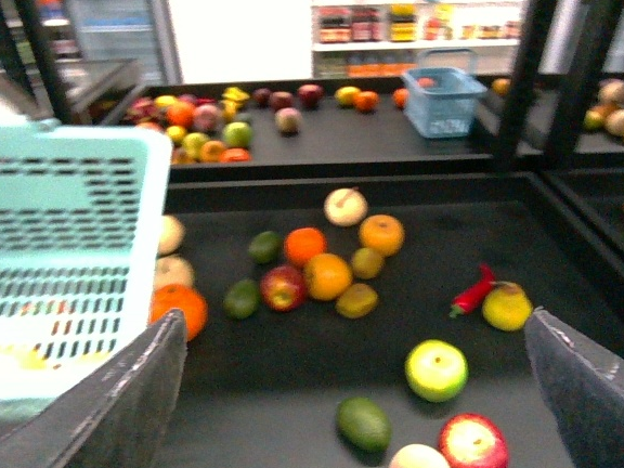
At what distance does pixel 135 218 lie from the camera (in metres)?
0.546

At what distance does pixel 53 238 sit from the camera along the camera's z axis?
555 mm

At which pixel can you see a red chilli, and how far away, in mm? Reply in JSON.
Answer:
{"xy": [470, 290], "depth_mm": 770}

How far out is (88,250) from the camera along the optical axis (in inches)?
22.60

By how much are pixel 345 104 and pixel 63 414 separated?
1676mm

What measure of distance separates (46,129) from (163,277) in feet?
1.145

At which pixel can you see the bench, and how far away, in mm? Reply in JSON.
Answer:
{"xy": [273, 398], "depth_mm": 623}

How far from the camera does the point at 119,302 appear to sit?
0.548 meters

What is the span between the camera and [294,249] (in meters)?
0.834

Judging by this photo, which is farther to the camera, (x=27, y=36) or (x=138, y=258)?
(x=27, y=36)

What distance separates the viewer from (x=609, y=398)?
0.241ft

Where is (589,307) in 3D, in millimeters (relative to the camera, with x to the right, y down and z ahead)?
(501, 132, 765)

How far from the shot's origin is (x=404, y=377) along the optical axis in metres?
0.648

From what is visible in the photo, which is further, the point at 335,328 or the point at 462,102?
the point at 462,102

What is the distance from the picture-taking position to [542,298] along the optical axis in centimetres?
78.4

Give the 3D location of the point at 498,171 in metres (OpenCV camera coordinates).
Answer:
(0.469, -0.156, 1.071)

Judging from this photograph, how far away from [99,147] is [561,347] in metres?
0.495

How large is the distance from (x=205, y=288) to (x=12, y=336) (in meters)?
0.343

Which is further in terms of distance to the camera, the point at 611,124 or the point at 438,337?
the point at 611,124
